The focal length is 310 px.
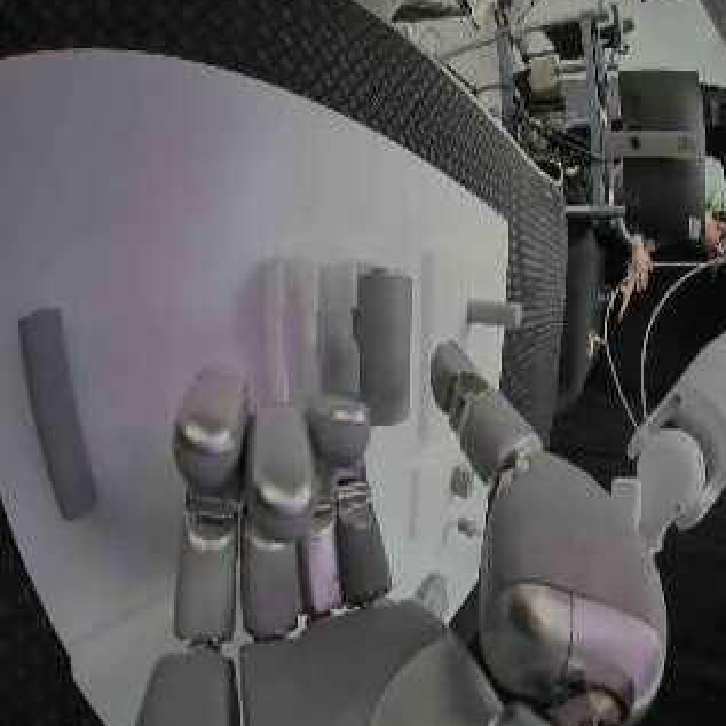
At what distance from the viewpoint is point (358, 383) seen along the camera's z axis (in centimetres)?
16.9

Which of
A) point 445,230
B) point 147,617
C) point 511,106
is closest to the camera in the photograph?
point 147,617

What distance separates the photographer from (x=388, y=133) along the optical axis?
0.17 meters

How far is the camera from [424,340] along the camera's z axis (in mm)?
207

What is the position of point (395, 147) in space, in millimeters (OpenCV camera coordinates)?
(17, -107, 175)

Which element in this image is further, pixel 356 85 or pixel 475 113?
pixel 475 113

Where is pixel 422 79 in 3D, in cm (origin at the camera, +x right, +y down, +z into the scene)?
(3.8, -16.8, 19.1)

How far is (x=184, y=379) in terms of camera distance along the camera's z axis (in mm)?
109

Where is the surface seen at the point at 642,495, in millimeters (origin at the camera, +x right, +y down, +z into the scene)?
(292, 102, 222)

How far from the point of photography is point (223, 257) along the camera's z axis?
0.12 metres

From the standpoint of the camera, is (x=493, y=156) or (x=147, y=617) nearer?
(x=147, y=617)

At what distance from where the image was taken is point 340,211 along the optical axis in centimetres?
15.2

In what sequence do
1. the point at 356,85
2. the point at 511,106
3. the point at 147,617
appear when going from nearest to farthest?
the point at 147,617 → the point at 356,85 → the point at 511,106

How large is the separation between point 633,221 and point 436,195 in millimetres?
1118

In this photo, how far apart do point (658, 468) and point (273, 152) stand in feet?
1.27

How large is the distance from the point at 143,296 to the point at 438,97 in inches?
8.86

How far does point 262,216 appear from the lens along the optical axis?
125 millimetres

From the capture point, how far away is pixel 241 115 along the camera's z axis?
0.371 feet

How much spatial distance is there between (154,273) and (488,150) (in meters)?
0.30

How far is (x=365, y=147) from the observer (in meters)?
0.16

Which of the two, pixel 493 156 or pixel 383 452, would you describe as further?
pixel 493 156

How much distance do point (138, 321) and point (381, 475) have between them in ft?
0.50

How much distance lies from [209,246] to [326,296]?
0.06 meters
